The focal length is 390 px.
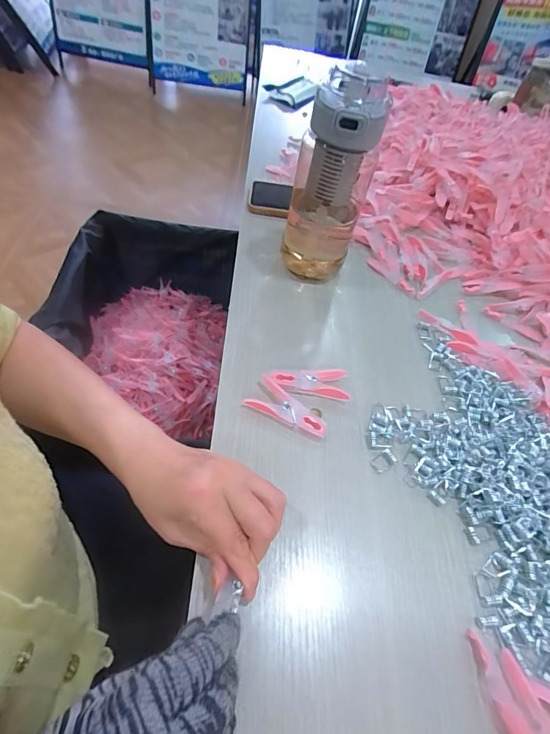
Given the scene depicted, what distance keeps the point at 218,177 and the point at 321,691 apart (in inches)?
85.69

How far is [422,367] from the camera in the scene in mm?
432

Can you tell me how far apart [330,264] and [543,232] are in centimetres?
30.8

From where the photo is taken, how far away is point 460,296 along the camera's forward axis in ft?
1.67

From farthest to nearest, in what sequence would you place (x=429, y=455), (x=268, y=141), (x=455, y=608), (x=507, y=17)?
(x=507, y=17), (x=268, y=141), (x=429, y=455), (x=455, y=608)

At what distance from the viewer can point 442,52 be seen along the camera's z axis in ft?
6.28

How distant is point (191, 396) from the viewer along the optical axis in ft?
3.06

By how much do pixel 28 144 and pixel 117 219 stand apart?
1.42 metres

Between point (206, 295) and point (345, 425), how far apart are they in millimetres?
972

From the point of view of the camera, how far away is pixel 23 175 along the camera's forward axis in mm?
1776

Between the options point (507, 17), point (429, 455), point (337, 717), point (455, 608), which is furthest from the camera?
point (507, 17)

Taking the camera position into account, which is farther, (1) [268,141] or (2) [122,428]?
(1) [268,141]

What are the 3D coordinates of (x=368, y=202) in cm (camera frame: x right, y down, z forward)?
(14.3, -25.3, 59.7)

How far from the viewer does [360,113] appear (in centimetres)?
34.5

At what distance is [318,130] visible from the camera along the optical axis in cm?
37.7

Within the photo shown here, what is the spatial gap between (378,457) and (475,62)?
8.700 feet

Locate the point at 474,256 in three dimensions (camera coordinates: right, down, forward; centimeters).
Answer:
(28.3, -15.6, 54.9)

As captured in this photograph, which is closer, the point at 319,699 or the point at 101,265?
the point at 319,699

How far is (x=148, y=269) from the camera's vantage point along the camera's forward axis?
1.20 m

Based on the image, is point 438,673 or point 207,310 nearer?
point 438,673

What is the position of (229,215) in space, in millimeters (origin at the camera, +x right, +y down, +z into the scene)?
(-210, -699, 1787)

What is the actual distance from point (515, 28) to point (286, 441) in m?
2.08

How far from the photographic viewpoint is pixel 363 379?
1.338 feet
